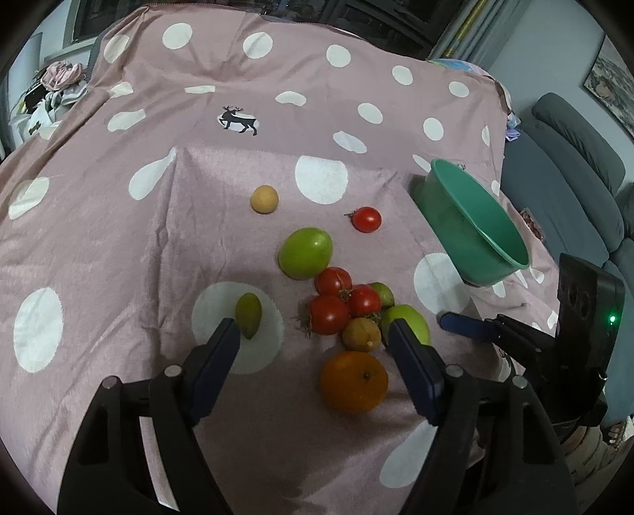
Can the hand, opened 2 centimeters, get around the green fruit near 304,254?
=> Nope.
